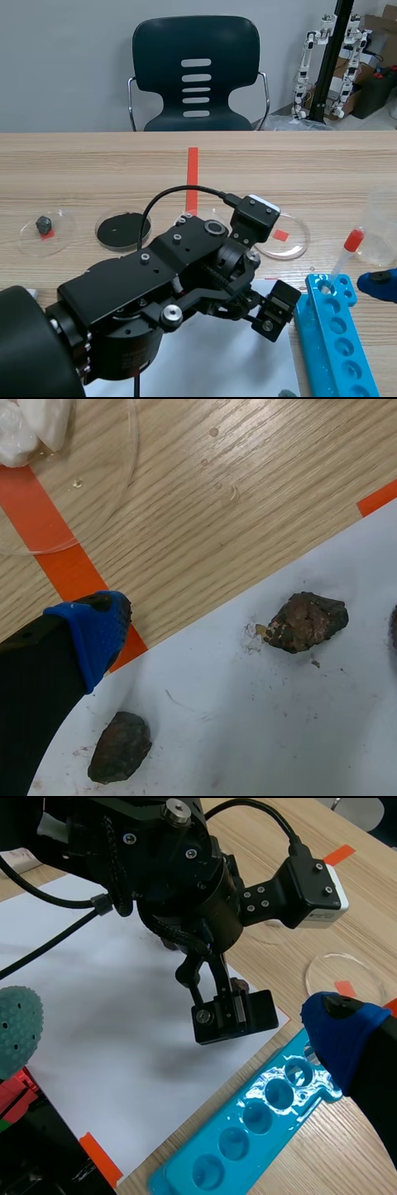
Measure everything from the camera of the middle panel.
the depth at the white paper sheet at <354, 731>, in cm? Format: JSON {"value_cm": 12.1}
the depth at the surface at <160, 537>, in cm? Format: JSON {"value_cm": 12.8}
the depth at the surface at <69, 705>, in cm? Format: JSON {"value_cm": 9.0}
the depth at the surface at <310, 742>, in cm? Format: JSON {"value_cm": 12.5}
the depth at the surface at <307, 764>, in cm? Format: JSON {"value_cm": 12.6}
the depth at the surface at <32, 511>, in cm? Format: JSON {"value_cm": 13.6}
